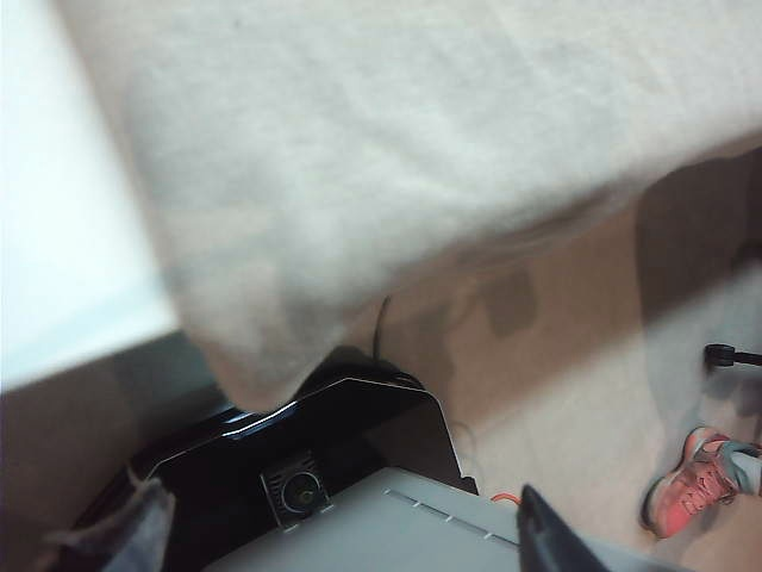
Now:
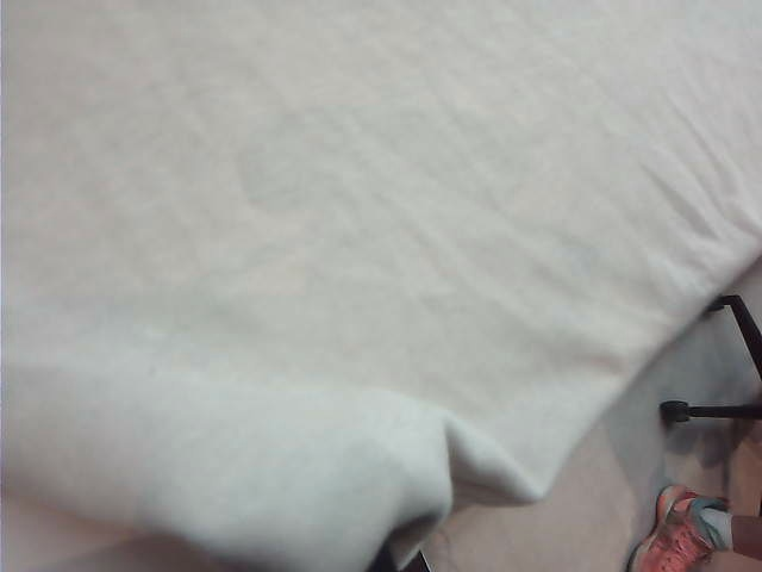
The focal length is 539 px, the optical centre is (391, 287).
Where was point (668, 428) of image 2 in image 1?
[709, 371]
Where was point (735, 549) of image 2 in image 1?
[759, 494]
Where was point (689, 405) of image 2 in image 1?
[736, 350]
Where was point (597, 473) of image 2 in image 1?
[630, 403]
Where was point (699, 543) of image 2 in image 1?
[724, 484]
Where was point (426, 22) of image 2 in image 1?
out of view
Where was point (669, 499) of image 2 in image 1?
[699, 439]
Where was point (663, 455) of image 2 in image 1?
[700, 397]
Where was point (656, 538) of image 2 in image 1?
[680, 473]
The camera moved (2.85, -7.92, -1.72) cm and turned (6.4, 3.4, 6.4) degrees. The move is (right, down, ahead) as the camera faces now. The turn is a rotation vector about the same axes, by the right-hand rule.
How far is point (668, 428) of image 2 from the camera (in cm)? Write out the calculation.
In image 1: (709, 371)
Lens distortion: small
With the camera's turn undone = (709, 371) rotated by (-6.4, -3.4, -6.4) degrees = (684, 396)
Disparity in y = 396 - 428 = -32 px
Pixels from centre = 396 - 287 = 109 px
Depth = (focal length × move down - pixels from centre × move ahead) / disparity = (539 × (-7.92) - 109 × (-1.72)) / (-32) = (-4268.88 - (-187.48)) / (-32) = -4081.4 / (-32) = 127.5 cm
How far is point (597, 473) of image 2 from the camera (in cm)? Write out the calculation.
In image 1: (630, 403)
Lens distortion: small
With the camera's turn undone = (630, 403) rotated by (-6.4, -3.4, -6.4) degrees = (613, 438)
Disparity in y = 438 - 473 = -35 px
Pixels from centre = 438 - 287 = 151 px
Depth = (focal length × move down - pixels from centre × move ahead) / disparity = (539 × (-7.92) - 151 × (-1.72)) / (-35) = (-4268.88 - (-259.72)) / (-35) = -4009.16 / (-35) = 114.5 cm
